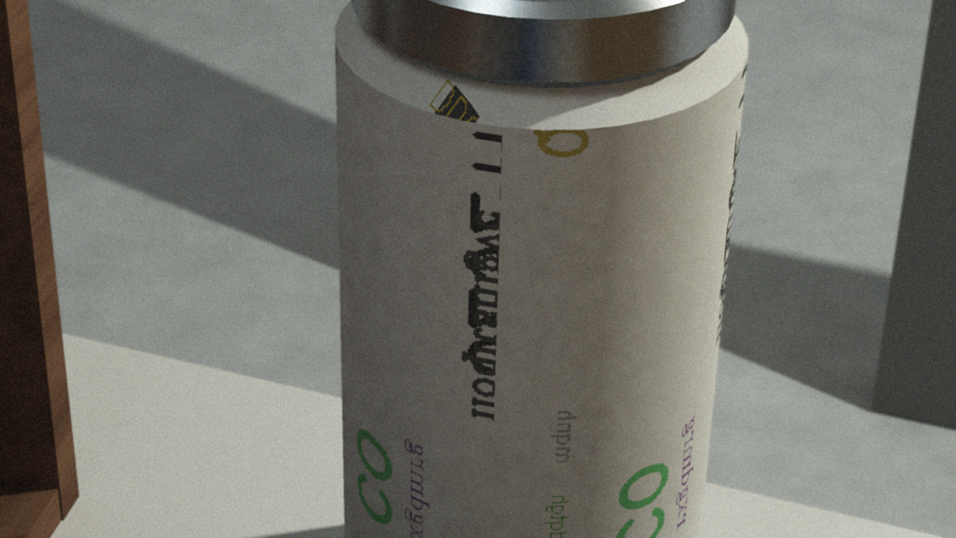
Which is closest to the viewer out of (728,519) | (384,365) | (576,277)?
(576,277)

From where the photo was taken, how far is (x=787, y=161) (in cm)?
218.9

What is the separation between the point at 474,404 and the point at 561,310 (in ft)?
0.083

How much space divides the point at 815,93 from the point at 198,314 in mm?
803

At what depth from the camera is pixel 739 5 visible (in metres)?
2.523

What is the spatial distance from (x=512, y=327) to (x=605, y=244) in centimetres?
2.2

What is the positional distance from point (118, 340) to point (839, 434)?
2.149ft

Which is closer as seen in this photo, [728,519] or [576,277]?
[576,277]

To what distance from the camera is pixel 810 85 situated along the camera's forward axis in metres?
2.342

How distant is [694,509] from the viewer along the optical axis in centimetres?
39.5

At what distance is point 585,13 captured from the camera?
0.321m

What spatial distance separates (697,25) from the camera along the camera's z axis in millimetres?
332

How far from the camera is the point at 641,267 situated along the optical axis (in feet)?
1.136

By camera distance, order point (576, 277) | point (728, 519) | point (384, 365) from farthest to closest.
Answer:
1. point (728, 519)
2. point (384, 365)
3. point (576, 277)

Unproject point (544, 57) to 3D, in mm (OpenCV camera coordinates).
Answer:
(10, -33, 324)

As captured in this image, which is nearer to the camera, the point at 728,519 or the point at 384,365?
the point at 384,365

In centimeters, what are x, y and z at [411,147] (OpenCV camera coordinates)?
(-1.1, -2.0, 33.7)

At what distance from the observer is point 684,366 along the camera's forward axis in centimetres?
36.6

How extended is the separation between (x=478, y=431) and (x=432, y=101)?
0.063 m

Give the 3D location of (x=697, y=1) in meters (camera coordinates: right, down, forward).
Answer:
(0.035, -0.043, 0.330)

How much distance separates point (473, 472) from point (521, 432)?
0.043ft

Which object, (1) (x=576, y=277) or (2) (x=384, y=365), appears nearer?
(1) (x=576, y=277)

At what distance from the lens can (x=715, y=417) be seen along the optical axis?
1.792 meters
